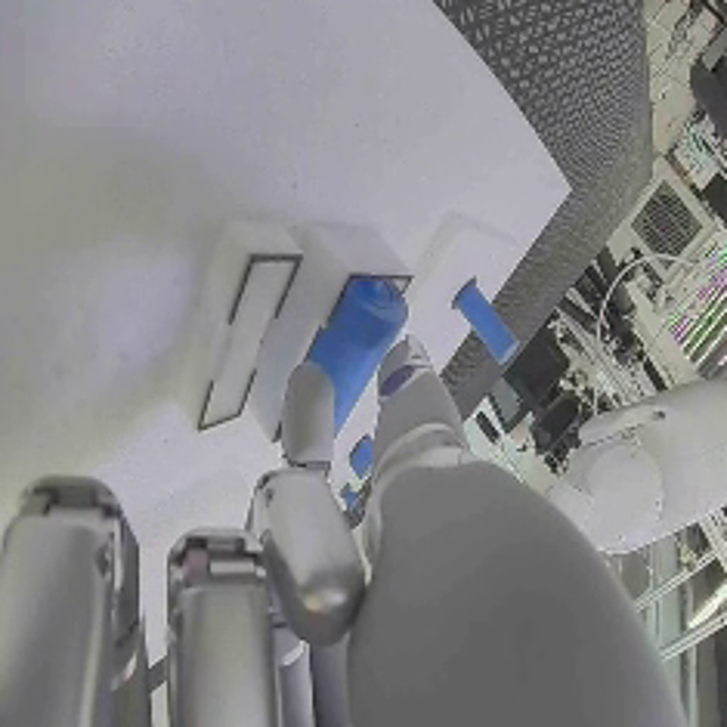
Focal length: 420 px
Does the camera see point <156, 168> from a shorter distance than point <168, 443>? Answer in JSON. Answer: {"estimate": true}
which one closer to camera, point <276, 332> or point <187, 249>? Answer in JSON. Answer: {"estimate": "point <187, 249>"}
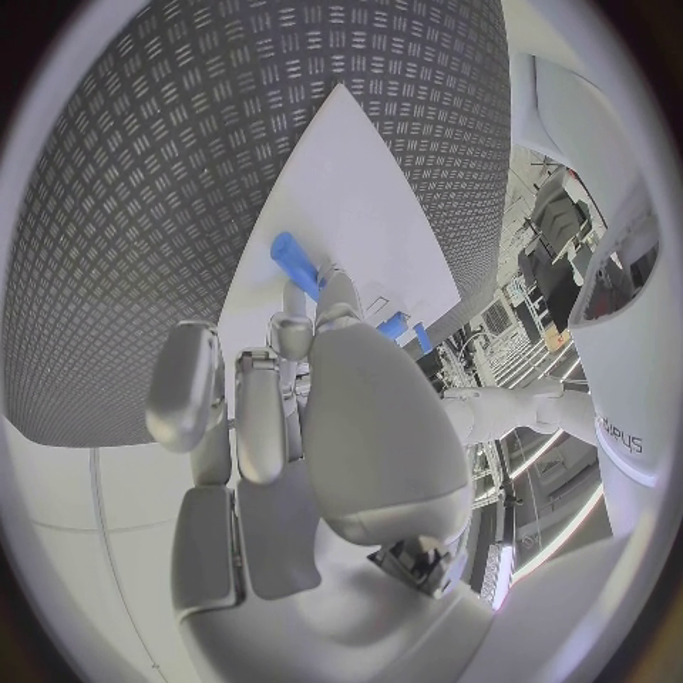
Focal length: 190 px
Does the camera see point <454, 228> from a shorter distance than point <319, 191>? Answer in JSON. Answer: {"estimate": false}
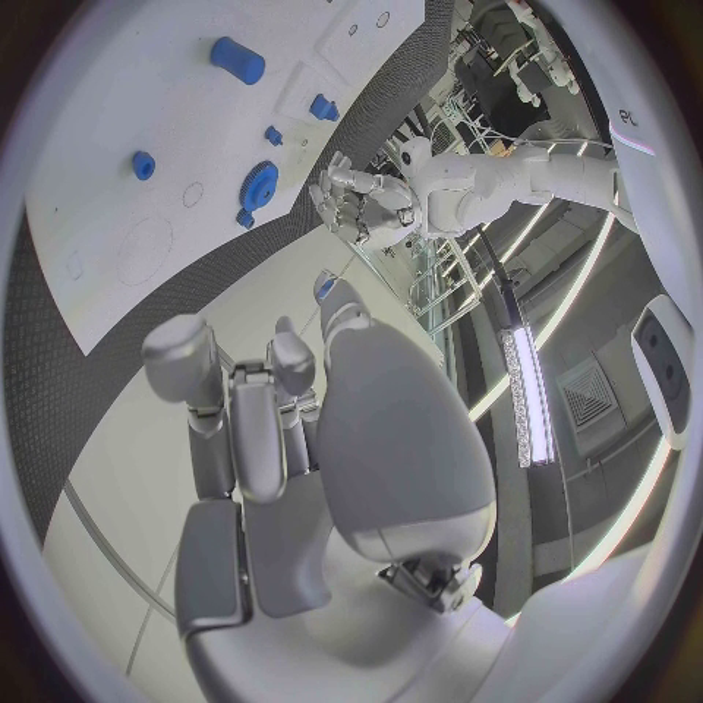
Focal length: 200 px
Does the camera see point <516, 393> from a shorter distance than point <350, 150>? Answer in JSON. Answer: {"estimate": false}
